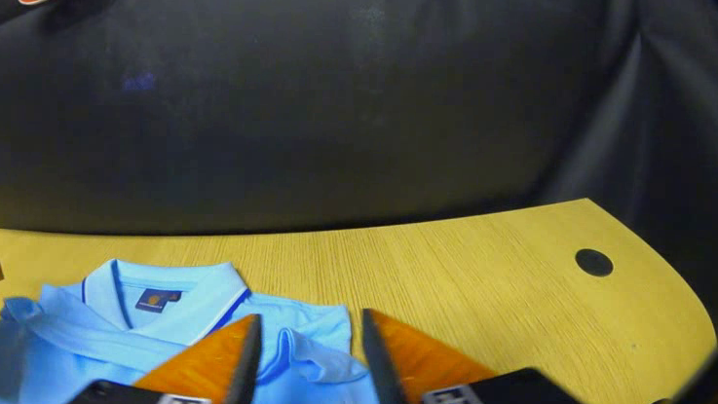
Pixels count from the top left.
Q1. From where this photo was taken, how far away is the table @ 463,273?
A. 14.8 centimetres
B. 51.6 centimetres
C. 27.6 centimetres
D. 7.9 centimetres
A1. C.

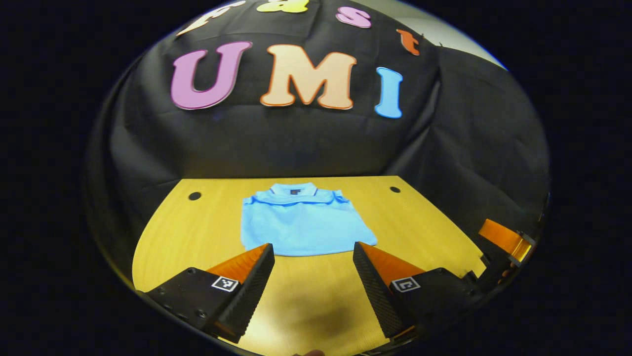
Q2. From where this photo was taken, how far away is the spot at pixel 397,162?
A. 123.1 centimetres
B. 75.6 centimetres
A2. B.

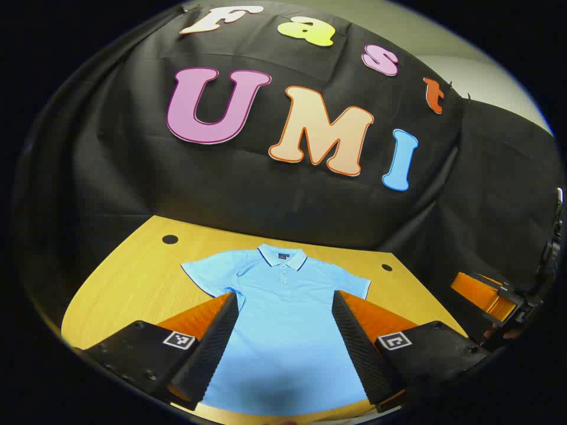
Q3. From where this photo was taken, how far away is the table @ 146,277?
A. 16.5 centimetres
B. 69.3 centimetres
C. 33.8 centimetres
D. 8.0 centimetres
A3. C.

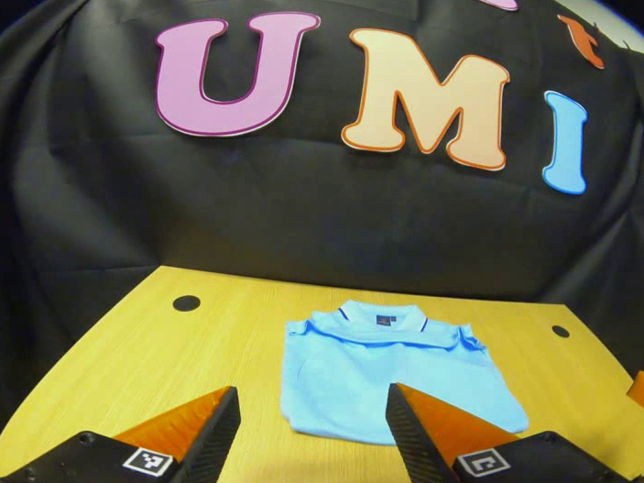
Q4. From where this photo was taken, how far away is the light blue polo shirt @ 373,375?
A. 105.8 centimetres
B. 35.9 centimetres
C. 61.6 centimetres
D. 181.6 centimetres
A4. B.

